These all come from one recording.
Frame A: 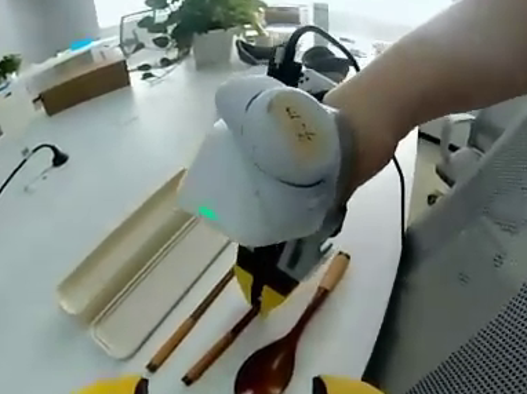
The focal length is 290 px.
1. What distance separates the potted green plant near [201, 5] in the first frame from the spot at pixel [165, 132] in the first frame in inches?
~22.4 in
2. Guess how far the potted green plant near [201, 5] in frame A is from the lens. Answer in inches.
~31.1 in
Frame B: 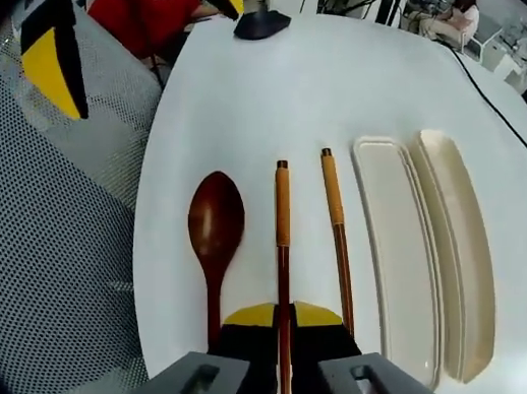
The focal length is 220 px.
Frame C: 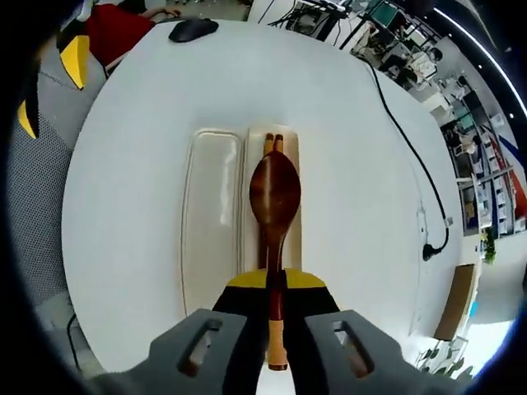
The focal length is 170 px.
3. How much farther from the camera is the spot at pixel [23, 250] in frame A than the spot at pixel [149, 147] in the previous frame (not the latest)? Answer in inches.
5.1 in
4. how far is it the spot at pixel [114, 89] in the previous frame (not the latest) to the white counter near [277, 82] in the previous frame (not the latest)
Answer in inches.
~7.0 in
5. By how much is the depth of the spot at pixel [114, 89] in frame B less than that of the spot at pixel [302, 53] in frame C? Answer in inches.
3.9 in
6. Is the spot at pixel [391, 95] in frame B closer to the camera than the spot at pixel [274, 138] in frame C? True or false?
false
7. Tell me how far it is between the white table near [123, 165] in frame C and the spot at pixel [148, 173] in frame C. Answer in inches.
~1.4 in
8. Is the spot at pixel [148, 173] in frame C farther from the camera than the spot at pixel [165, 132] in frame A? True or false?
false
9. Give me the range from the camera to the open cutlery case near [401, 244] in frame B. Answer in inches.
~5.3 in
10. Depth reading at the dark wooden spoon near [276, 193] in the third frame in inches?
~5.1 in
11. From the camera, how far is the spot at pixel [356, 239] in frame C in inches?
~7.6 in
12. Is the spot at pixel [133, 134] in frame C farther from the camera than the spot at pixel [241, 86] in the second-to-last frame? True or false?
false
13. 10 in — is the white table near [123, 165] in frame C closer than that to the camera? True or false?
true
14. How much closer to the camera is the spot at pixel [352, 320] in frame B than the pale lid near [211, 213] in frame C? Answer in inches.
1.2 in
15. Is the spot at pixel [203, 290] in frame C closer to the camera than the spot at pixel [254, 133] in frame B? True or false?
true
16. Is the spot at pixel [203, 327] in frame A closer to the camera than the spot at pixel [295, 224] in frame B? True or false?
false
